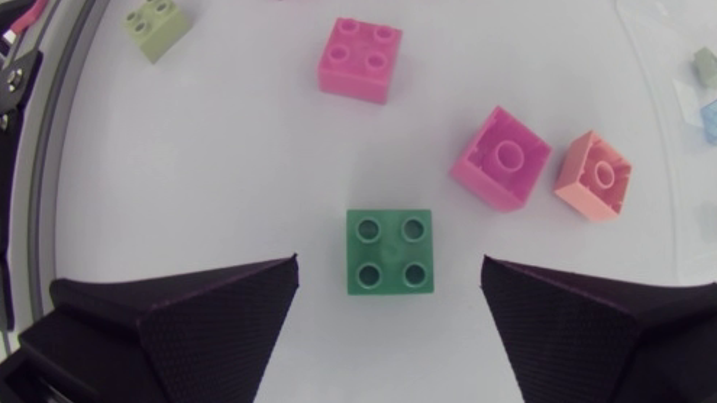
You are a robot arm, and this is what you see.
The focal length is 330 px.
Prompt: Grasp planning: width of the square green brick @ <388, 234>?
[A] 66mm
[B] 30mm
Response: [B]

